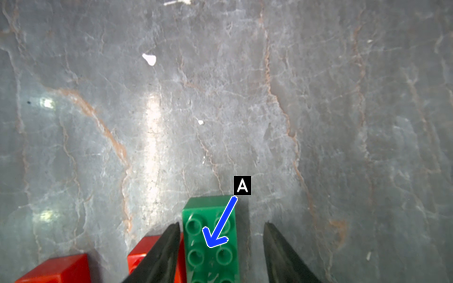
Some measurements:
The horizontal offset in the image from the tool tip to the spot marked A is 7 millimeters to the left.
